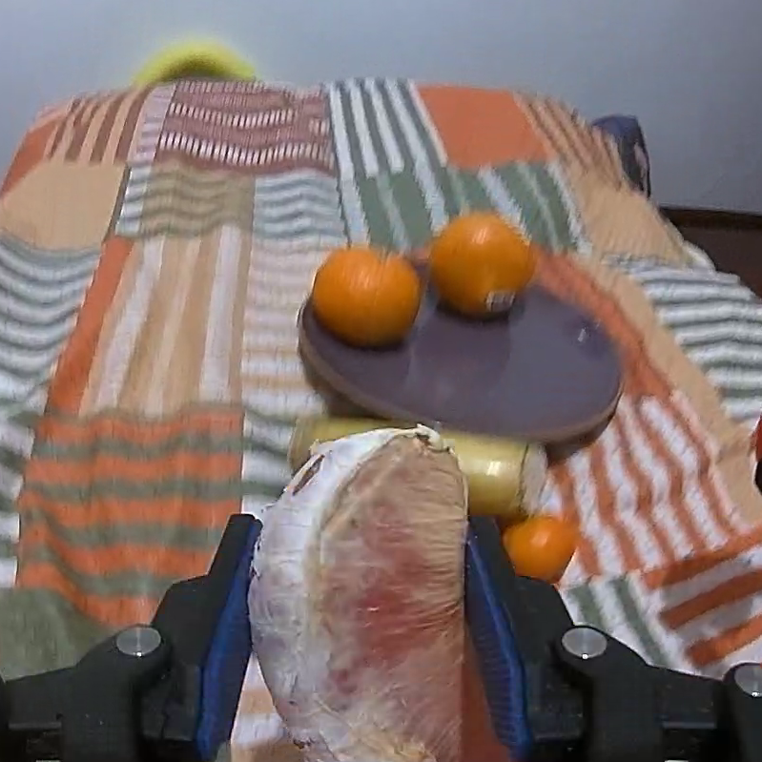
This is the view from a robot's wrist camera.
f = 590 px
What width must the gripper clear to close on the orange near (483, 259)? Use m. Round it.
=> I'd put it at 0.06 metres.
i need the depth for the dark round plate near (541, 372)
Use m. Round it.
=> The camera is 0.34 metres from the dark round plate near (541, 372).
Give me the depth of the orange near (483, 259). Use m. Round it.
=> The camera is 0.35 metres from the orange near (483, 259).
